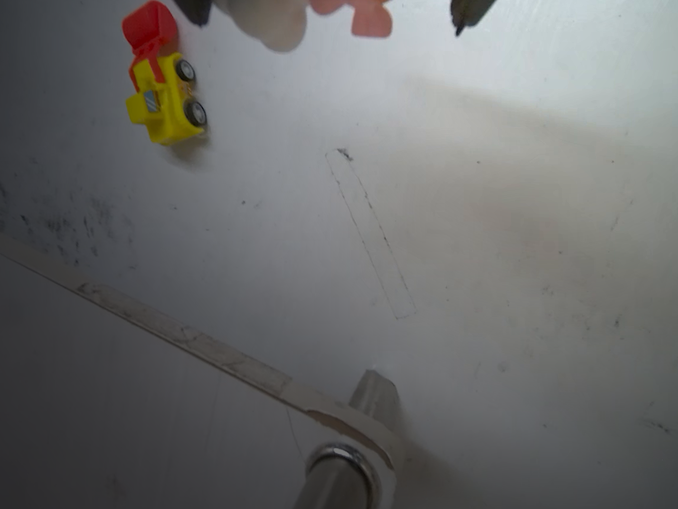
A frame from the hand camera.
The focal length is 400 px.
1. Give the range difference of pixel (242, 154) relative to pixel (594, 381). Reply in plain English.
Measured from the camera, pixel (242, 154) sits behind pixel (594, 381) by 3.5 cm.
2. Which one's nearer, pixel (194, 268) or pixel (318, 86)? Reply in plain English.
Of the two, pixel (194, 268) and pixel (318, 86), the one nearest the camera is pixel (318, 86).
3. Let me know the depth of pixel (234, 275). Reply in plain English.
Seen from the camera, pixel (234, 275) lies at a depth of 24.0 cm.
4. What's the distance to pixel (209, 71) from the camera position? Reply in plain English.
Seen from the camera, pixel (209, 71) lies at a depth of 21.8 cm.
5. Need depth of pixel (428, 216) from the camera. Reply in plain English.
In this image, the depth of pixel (428, 216) is roughly 19.5 cm.
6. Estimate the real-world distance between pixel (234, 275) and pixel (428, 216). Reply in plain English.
The straight-line distance between pixel (234, 275) and pixel (428, 216) is 12.0 cm.
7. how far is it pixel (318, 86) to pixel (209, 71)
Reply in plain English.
distance from pixel (318, 86) to pixel (209, 71) is roughly 6.7 cm
